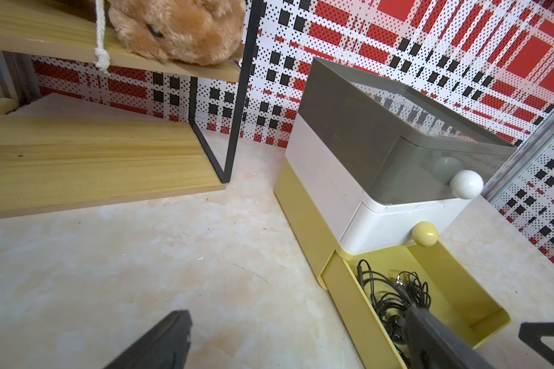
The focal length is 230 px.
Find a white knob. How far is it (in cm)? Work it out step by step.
Pixel: (467, 184)
Edge pixels: (460, 171), (473, 197)
Apparent size = sqrt((473 - 460)^2 + (197 - 171)^2) = 29 px
Real size: about 2.8 cm
Depth = focal length * real size / apparent size = 230 * 2.8 / 29 = 22.2 cm
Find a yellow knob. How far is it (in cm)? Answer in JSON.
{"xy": [423, 232], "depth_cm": 27.5}
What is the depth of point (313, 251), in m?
0.317
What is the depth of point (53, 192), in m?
0.277
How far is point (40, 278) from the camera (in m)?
0.220
